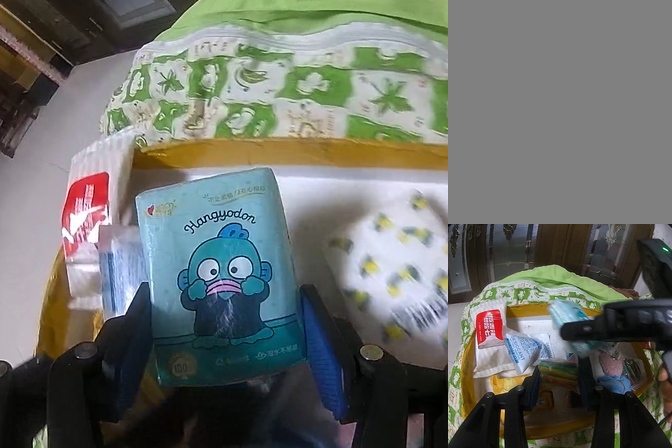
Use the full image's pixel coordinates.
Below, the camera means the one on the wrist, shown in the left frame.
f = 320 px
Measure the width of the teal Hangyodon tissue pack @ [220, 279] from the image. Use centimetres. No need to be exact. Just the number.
5
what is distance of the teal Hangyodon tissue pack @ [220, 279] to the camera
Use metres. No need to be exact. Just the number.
0.10
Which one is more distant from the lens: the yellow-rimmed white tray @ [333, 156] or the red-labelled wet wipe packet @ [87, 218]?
red-labelled wet wipe packet
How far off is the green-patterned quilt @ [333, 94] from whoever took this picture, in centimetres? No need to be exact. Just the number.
18
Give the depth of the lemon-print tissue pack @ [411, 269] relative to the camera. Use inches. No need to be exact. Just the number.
4
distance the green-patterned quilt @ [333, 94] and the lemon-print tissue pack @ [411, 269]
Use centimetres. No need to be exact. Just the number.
12
